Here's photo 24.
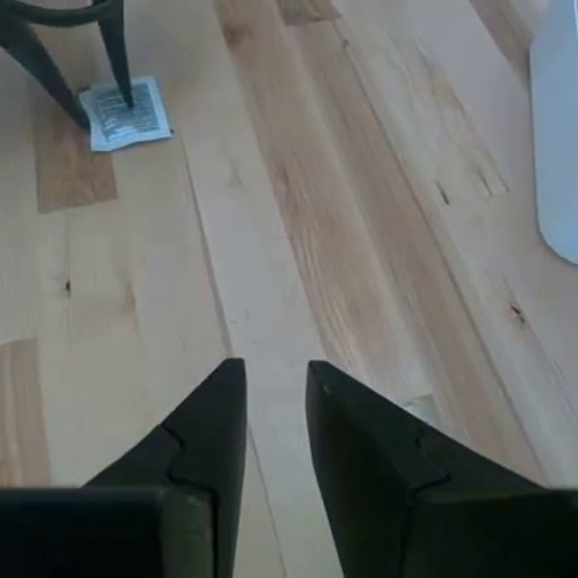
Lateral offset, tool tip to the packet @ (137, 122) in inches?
left 2.7
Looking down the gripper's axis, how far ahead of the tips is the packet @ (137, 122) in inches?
9.5
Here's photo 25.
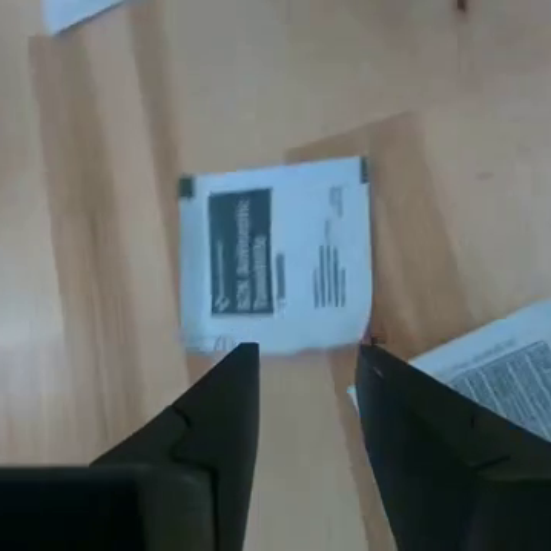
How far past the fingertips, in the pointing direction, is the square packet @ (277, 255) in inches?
1.4
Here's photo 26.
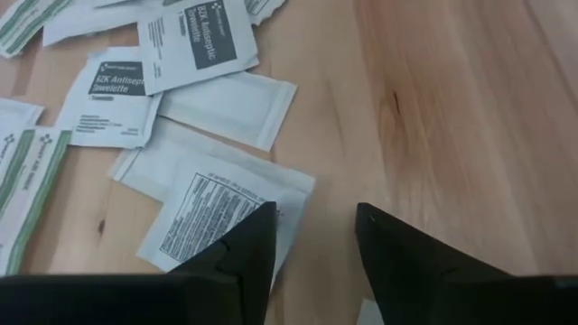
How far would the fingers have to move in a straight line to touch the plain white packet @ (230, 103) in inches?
2.5
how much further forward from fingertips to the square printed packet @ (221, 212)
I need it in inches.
0.3
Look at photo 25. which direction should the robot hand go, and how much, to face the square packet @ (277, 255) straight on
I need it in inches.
left 0.3, up 0.5
